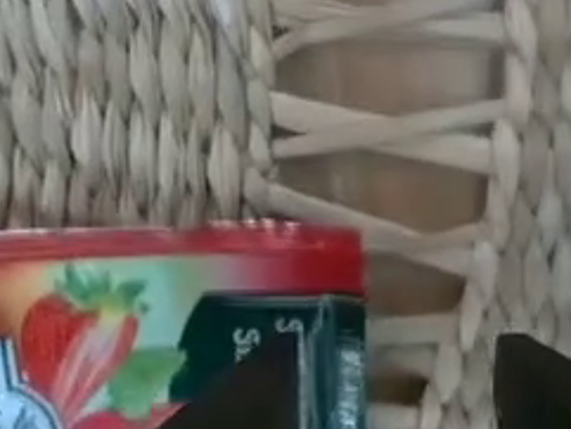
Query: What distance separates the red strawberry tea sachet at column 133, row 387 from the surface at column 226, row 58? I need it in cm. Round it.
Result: 5 cm
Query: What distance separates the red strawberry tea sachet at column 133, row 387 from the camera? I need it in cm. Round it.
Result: 12 cm
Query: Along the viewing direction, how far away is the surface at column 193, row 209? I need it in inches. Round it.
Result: 5 in
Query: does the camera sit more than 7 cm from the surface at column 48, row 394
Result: yes
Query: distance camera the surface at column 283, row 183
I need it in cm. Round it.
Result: 11 cm
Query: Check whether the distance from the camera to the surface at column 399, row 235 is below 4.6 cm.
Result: no
